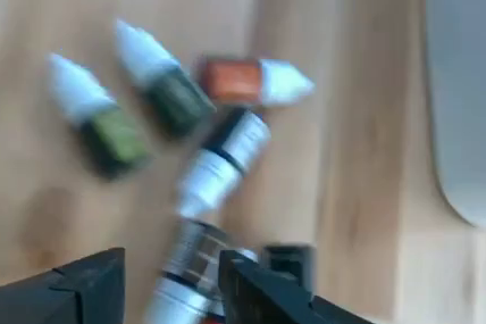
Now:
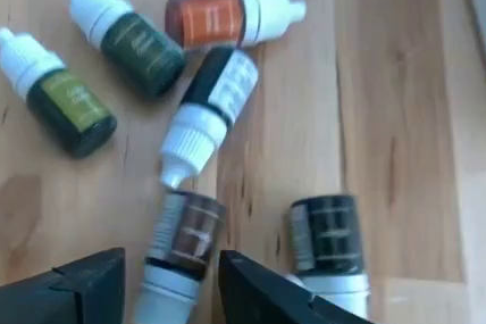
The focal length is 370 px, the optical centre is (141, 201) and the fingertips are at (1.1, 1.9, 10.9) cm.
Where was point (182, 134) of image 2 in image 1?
[200, 175]
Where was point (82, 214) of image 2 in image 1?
[106, 228]
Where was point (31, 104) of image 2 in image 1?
[80, 131]
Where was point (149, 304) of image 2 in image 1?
[163, 311]
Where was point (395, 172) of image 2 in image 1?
[357, 225]
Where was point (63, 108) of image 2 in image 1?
[109, 140]
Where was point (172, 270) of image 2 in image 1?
[185, 286]
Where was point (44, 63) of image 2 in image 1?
[100, 99]
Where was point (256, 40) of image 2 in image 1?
[269, 103]
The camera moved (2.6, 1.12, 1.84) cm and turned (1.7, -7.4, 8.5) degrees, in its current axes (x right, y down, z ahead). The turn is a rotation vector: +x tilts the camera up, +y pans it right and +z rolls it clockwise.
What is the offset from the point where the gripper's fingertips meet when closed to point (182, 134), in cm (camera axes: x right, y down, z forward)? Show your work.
Same point in image 1: (200, 175)
Lens distortion: small
Corrected for the turn = (200, 175) rotated by (-1.7, 7.4, -8.5) degrees = (246, 173)
Parallax in x = 246 - 182 = 64 px
Pixels from centre = 246 - 141 = 105 px
Depth = (focal length · move right - pixels from centre · move ahead) / parallax = (370 · 2.6 - 105 · 1.84) / 64 = (962 - 193.2) / 64 = 768.8 / 64 = 12.0 cm
Right of the camera = (x - centre x) · depth / focal length = (182 - 141) · 12.0 / 370 = 1.3 cm
Down from the camera = (y - centre y) · depth / focal length = (134 - 201) · 12.0 / 370 = -2.2 cm
From the fingertips = (right, down, depth) - fingertips = (1.3, -2.2, 12.0) - (1.1, 1.9, 10.9) = (0.2, -4.1, 1.1) cm
Between the fingers? no
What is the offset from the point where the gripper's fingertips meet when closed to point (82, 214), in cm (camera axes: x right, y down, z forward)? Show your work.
Same point in image 1: (106, 228)
Lens distortion: small
Corrected for the turn = (106, 228) rotated by (-1.7, 7.4, -8.5) degrees = (159, 240)
Parallax in x = 159 - 82 = 77 px
Pixels from centre = 159 - 141 = 18 px
Depth = (focal length · move right - pixels from centre · move ahead) / parallax = (370 · 2.6 - 18 · 1.84) / 77 = (962 - 33.12) / 77 = 928.88 / 77 = 12.1 cm
Right of the camera = (x - centre x) · depth / focal length = (82 - 141) · 12.1 / 370 = -1.9 cm
Down from the camera = (y - centre y) · depth / focal length = (214 - 201) · 12.1 / 370 = 0.4 cm
From the fingertips = (right, down, depth) - fingertips = (-1.9, 0.4, 12.1) - (1.1, 1.9, 10.9) = (-3.0, -1.5, 1.2) cm
Between the fingers? no
